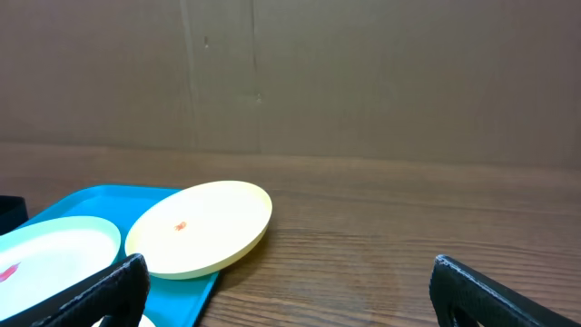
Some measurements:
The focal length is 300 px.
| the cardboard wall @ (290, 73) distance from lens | 57.8 centimeters |
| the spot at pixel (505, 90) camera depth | 51.8 centimeters |
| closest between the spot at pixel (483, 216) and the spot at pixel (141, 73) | the spot at pixel (483, 216) |
